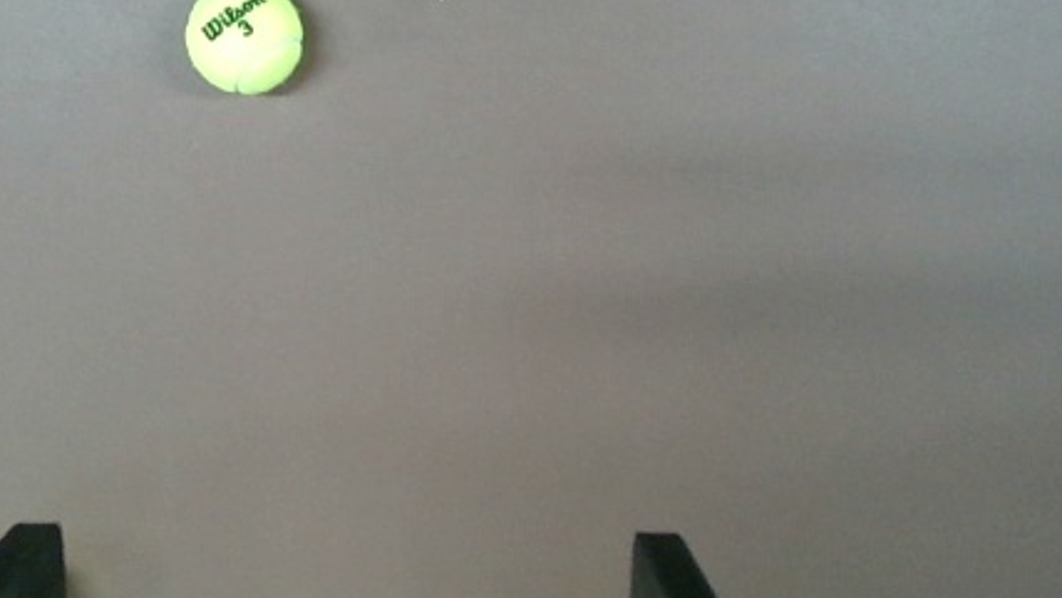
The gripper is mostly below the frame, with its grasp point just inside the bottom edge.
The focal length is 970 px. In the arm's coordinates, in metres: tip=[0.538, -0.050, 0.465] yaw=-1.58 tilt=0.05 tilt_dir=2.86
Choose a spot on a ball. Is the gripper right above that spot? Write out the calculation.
Ball: pixel (244, 26)
Going straight down, the gripper lands at: (403, 221)
Error right in the picture ≈ -0.087 m
Error up in the picture ≈ 0.123 m
Picture right, in the arm's axes = (cos(yaw), sin(yaw)) = (cos(-1.58), sin(-1.58)) = (-0.009, -1.000)
Picture up, in the arm's axes = (-sin(yaw), cos(yaw)) = (1.000, -0.009)
Move = error right · picture right + error up · picture up = -0.087 · (-0.009, -1.000) + 0.123 · (1.000, -0.009) = (0.124, 0.086) m
Goal = tip + move = (0.538, -0.050) + (0.124, 0.086) = (0.662, 0.036) m
Length of the move = √(0.124² + 0.086²) = 0.151 m
Lined up (within 0.02 m)? 0.151 ≥ 0.02, so no
